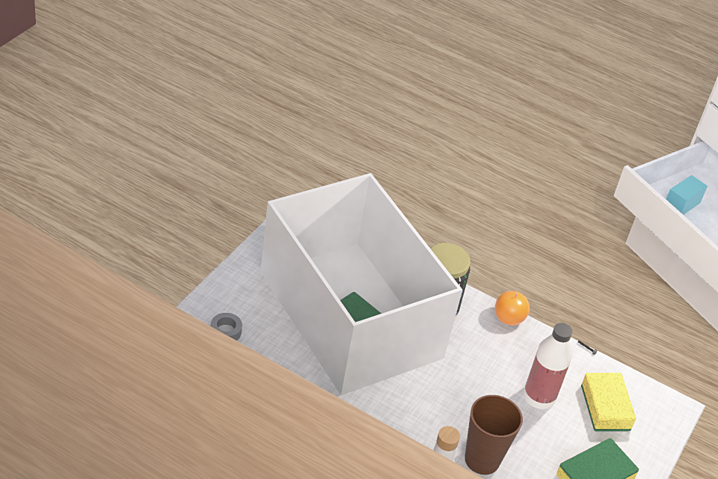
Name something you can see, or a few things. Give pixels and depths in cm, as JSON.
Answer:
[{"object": "sponge", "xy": [608, 402], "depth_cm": 206.2}, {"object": "cup", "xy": [493, 421], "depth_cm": 196.8}]

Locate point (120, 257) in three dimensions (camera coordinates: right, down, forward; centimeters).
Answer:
(-58.6, 4.5, 309.6)

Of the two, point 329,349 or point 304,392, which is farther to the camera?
point 329,349

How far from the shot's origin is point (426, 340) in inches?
81.15

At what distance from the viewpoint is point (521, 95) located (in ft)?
12.412

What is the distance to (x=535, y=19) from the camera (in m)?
4.090

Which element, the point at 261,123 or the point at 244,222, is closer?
the point at 244,222

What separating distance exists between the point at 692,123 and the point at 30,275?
2728 millimetres

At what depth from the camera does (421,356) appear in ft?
6.851

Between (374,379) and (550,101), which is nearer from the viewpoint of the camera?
(374,379)

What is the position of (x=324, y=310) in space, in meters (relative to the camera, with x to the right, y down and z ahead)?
(-0.056, 0.114, 2.013)

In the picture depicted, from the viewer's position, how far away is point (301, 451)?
4.570 ft

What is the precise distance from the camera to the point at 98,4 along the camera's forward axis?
3843 mm

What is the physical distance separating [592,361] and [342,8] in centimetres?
210.3

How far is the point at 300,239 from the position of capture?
2.205 meters

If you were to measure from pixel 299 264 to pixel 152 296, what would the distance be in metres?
0.662

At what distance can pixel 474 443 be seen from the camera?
1.920m

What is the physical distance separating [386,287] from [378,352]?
0.236m
